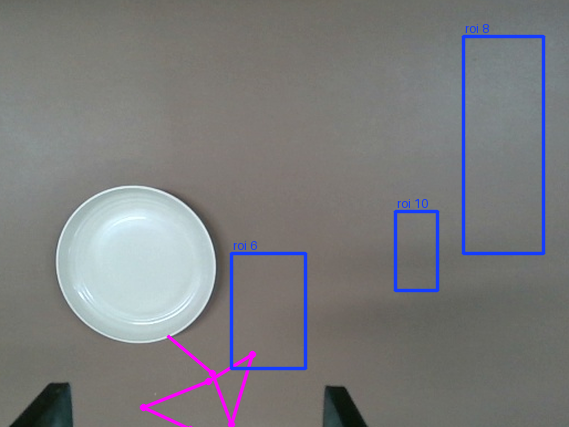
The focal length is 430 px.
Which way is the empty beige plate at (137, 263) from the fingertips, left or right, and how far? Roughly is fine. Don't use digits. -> Left by ten centimetres.
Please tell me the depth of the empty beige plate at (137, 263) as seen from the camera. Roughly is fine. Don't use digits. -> Fifty-five centimetres.
